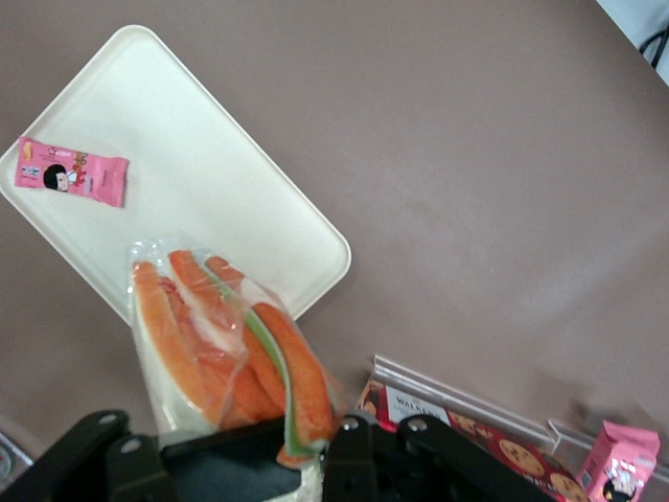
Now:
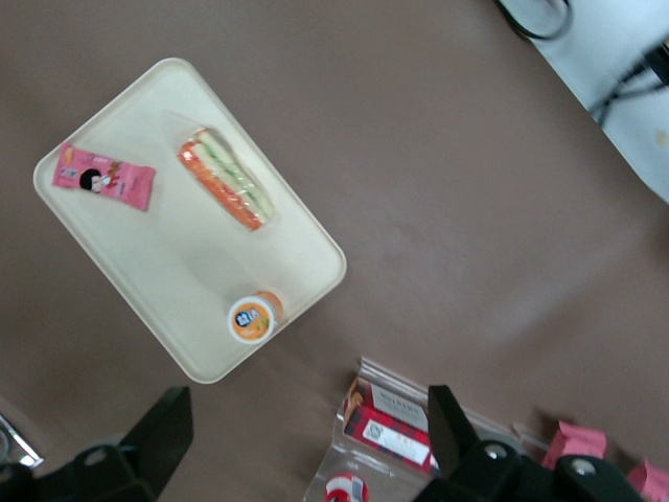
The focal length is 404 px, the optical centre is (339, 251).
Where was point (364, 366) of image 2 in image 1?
[378, 366]
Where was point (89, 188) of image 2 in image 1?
[55, 187]
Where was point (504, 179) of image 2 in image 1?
[532, 141]
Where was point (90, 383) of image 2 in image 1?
[85, 395]
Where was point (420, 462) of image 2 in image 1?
hidden
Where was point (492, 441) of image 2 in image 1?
on the gripper
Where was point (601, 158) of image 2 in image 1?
[653, 107]
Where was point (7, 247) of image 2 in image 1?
out of view
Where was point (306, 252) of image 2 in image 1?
[305, 242]
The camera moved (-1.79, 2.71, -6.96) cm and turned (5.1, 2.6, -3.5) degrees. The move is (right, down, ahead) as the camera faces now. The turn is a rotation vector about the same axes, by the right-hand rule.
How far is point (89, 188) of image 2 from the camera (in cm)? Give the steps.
Match in image 1: (55, 187)
Lens distortion: small
Without the rotation = (55, 187) rotated by (-5.1, -2.6, 3.5) degrees = (34, 204)
Shift in x = 34 - 89 = -55 px
Pixels from centre = 34 - 339 = -305 px
Depth = (focal length * move right - pixels from centre * move ahead) / shift = (404 * (-1.79) - (-305) * (-6.96)) / (-55) = (-723.16 - 2122.8) / (-55) = -2845.96 / (-55) = 51.7 cm
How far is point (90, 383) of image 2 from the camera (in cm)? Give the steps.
Match in image 1: (85, 395)
Lens distortion: small
Without the rotation = (85, 395) rotated by (-5.1, -2.6, 3.5) degrees = (39, 425)
Shift in x = 39 - 90 = -51 px
Pixels from centre = 39 - 339 = -300 px
Depth = (focal length * move right - pixels from centre * move ahead) / shift = (404 * (-1.79) - (-300) * (-6.96)) / (-51) = (-723.16 - 2088) / (-51) = -2811.16 / (-51) = 55.1 cm
